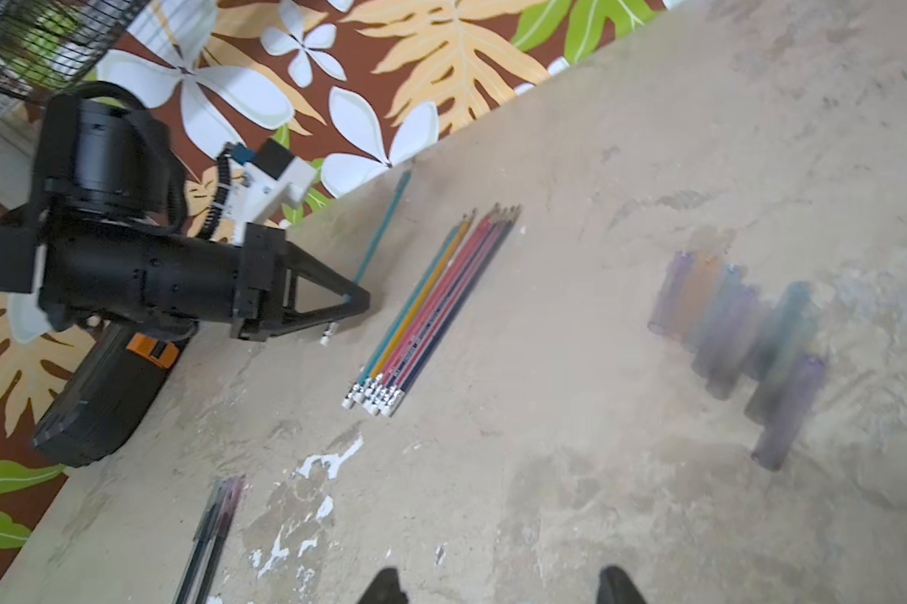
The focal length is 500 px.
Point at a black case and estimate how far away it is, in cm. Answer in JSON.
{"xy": [99, 408], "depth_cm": 58.8}
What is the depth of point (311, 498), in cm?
34.5
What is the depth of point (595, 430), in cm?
24.8
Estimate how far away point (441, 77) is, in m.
0.592
